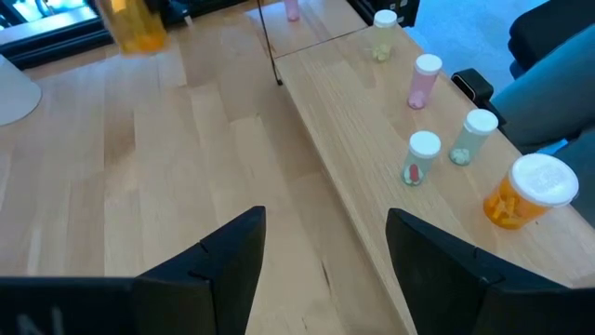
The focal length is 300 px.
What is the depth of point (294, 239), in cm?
34.5
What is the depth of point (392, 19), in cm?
36.0
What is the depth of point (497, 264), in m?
0.065
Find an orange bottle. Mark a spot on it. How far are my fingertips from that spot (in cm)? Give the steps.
Where the fingertips would meet: at (328, 223), depth ≈ 11.0 cm
Orange bottle: at (537, 187), depth ≈ 22.8 cm
Forward = object depth − fingertip depth = 22.8 − 11.0 = 11.8 cm
Right of the fingertips ≈ 17.2 cm
Down from the fingertips ≈ -0.6 cm
Total distance = √(forward² + right² + down²) = √(11.8² + 17.2² + (-0.6)²) = 20.9 cm
